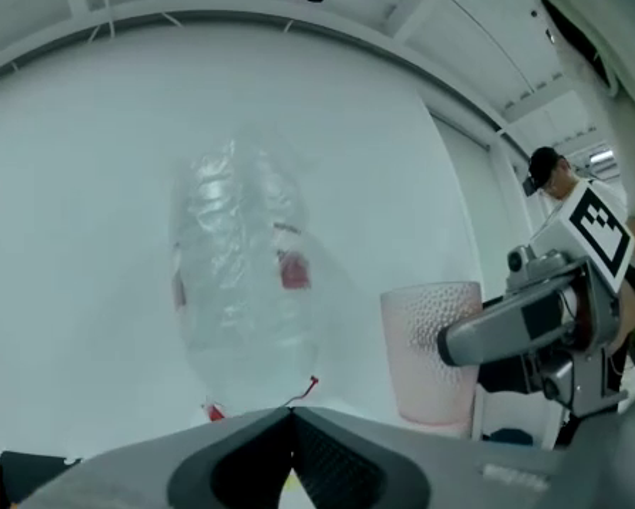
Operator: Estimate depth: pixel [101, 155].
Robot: 549mm
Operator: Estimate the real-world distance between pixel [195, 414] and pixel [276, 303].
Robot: 499mm
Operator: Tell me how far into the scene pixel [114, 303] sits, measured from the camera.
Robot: 451mm
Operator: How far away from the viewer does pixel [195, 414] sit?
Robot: 445mm
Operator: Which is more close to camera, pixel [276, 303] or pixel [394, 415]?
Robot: pixel [276, 303]
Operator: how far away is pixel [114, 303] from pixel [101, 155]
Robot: 574mm
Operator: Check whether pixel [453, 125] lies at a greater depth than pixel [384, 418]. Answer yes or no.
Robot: yes
